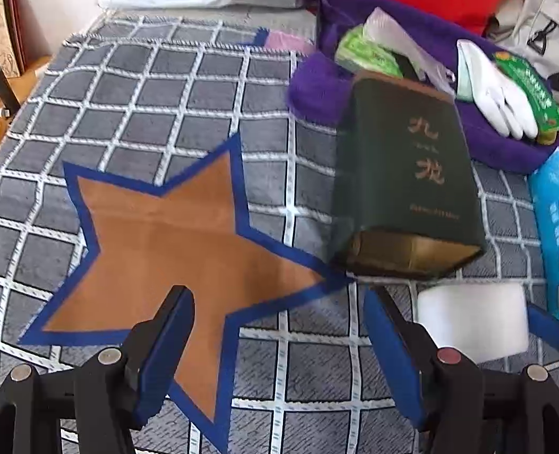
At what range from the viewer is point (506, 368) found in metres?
0.18

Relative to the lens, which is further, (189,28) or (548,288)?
(189,28)

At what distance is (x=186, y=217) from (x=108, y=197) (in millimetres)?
55

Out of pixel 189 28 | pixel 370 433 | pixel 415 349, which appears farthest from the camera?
pixel 189 28

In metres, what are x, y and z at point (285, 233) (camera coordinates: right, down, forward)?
(0.004, 0.004, 0.200)

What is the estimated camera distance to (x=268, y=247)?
196 millimetres

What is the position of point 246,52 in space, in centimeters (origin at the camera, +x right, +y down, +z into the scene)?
(-3.1, -16.1, 26.9)

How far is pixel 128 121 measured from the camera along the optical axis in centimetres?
21.9

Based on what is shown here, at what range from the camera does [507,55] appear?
28.2cm

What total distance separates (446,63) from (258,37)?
0.22 m

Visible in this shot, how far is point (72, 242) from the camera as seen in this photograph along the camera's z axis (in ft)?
0.57

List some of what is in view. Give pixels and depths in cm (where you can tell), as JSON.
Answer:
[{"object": "checked blanket", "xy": [157, 96], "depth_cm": 23.3}, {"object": "purple towel", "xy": [486, 137], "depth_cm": 23.0}, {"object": "mesh pouch", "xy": [395, 36]}, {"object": "green snack packet", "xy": [530, 91], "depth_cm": 25.6}]

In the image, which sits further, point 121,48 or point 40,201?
point 121,48

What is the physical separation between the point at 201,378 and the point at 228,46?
27.3cm

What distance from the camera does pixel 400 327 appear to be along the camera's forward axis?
0.09m

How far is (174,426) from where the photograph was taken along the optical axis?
0.471ft

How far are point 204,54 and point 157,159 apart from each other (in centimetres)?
12.3

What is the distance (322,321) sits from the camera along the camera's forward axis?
0.18 m
